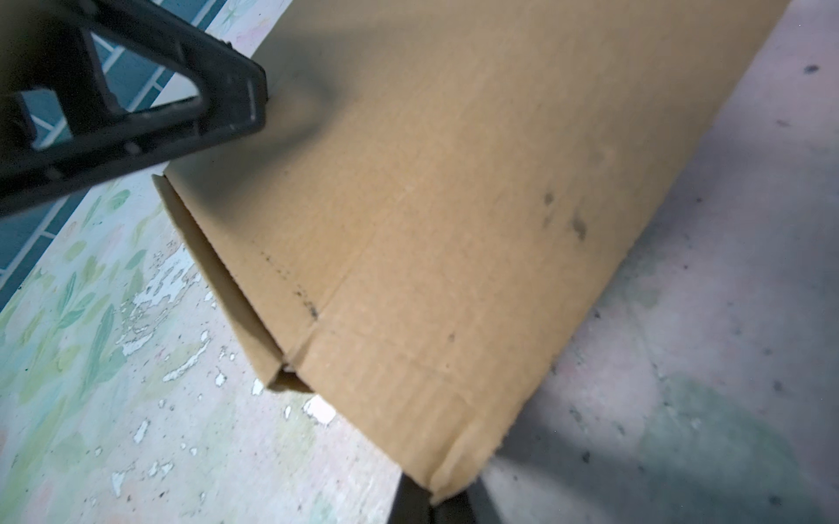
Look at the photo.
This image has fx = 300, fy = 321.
[request] teleop check: sideways distance from claw to the cardboard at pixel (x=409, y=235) (mm)?
[reply] 3 left
[request] The cardboard - up or down from the gripper axis in the wrist image?
[reply] up
[request] How much further along its pointing direction must the tool tip go to reach the level of the cardboard (mm)? Digits only.
[reply] 9
